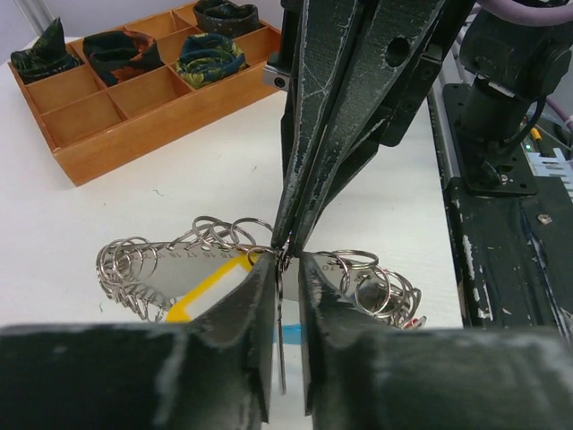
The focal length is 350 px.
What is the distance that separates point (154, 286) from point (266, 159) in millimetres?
253

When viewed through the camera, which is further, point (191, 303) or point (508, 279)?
point (508, 279)

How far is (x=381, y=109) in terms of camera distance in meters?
0.151

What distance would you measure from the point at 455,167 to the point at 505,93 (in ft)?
0.283

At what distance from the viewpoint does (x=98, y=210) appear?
1.230 ft

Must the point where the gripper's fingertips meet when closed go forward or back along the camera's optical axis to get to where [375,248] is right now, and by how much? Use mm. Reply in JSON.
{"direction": "forward", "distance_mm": 178}

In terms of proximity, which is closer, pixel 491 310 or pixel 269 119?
pixel 491 310

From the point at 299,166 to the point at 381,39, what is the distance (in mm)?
49

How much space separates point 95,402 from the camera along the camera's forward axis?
29mm

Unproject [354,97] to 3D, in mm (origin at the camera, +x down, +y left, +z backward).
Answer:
(-40, -21, -119)

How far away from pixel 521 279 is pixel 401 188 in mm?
138

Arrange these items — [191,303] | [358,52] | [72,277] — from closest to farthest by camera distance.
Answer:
[358,52]
[191,303]
[72,277]

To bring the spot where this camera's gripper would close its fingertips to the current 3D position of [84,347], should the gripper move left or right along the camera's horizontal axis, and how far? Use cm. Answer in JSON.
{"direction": "left", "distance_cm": 1.7}

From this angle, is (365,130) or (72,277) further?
(72,277)

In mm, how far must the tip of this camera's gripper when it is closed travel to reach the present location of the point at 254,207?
222

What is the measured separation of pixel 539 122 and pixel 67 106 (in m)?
0.577

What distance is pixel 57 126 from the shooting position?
42.3cm

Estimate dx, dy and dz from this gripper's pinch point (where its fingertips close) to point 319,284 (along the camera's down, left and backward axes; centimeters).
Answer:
(0.2, -1.0, 4.5)

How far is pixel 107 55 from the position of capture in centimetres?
46.4

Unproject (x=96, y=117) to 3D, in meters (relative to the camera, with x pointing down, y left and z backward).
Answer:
(-0.124, 0.252, -0.445)

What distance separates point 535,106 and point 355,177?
19.4 cm

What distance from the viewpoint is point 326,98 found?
12.0 cm

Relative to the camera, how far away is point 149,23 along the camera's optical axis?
56.6cm

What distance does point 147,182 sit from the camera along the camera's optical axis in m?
0.397

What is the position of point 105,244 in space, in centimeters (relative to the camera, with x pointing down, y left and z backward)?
(3.0, 18.6, -34.5)

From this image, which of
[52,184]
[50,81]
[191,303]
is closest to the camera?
[191,303]

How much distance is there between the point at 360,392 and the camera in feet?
0.121
